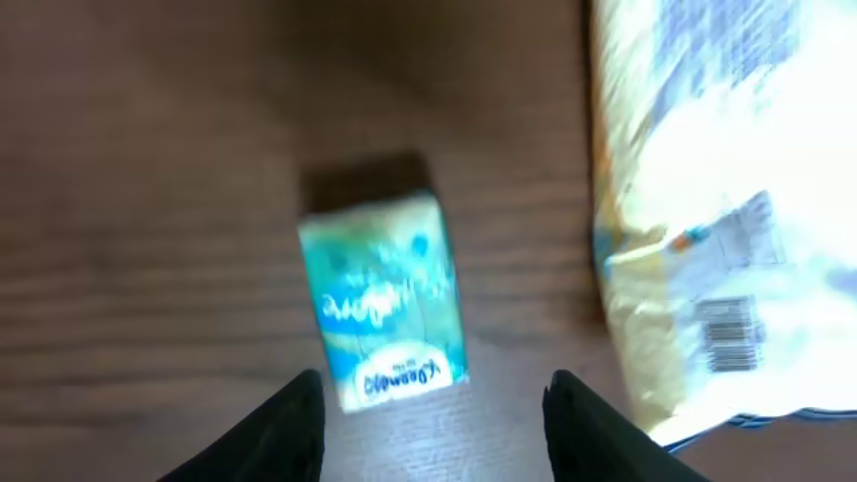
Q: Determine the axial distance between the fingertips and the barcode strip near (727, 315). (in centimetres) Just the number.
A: 5
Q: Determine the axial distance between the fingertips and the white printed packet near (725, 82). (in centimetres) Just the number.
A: 9
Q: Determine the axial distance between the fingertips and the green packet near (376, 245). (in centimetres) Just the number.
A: 6
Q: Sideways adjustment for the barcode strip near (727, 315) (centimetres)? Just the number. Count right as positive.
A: +10
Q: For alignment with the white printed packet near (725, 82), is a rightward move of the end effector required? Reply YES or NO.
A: YES
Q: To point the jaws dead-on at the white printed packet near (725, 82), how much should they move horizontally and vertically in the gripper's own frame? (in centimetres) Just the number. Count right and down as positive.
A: (+10, -6)
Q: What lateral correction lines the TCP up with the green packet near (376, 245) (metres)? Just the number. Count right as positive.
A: -0.02
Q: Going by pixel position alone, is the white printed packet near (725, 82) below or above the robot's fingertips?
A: above
